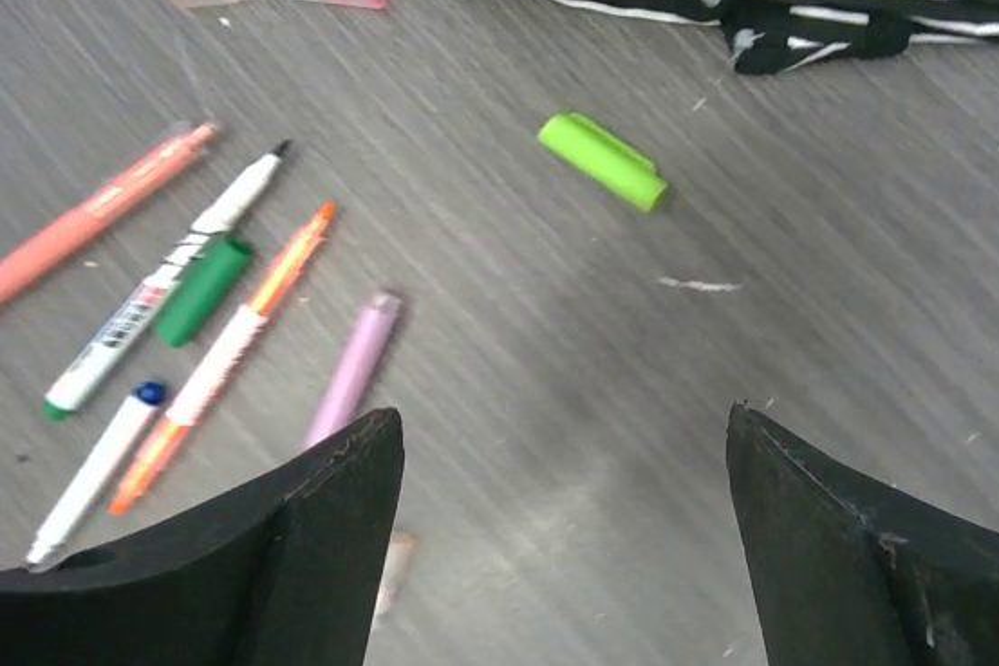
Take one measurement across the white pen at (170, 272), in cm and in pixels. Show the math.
Actual size ≈ 13.1 cm
Edge pixels: (48, 417), (280, 144)
Size in pixels = √((280 - 48)² + (417 - 144)²) = 358 px
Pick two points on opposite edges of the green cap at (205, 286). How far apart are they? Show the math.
Actual size ≈ 4.4 cm
Edge pixels: (165, 342), (238, 241)
Size in pixels = √((238 - 165)² + (342 - 241)²) = 125 px
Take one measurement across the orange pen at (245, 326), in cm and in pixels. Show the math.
Actual size ≈ 13.8 cm
Edge pixels: (113, 513), (333, 202)
Size in pixels = √((333 - 113)² + (513 - 202)²) = 381 px
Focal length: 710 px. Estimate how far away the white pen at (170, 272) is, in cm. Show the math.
Distance from the camera = focal length · actual size / size in pixels = 710 · 13.1 / 358 = 26.0 cm
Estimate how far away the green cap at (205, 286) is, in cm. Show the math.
Distance from the camera = focal length · actual size / size in pixels = 710 · 4.4 / 125 = 25.0 cm
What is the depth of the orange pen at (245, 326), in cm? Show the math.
Distance from the camera = focal length · actual size / size in pixels = 710 · 13.8 / 381 = 25.7 cm
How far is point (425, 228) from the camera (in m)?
0.24
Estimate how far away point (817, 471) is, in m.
0.10
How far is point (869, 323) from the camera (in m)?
0.21
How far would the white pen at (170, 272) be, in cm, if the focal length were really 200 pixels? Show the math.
Distance from the camera = focal length · actual size / size in pixels = 200 · 13.1 / 358 = 7.3 cm
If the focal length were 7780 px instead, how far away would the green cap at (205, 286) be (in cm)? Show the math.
Distance from the camera = focal length · actual size / size in pixels = 7780 · 4.4 / 125 = 273.9 cm
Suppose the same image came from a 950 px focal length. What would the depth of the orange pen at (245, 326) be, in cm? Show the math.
Distance from the camera = focal length · actual size / size in pixels = 950 · 13.8 / 381 = 34.4 cm
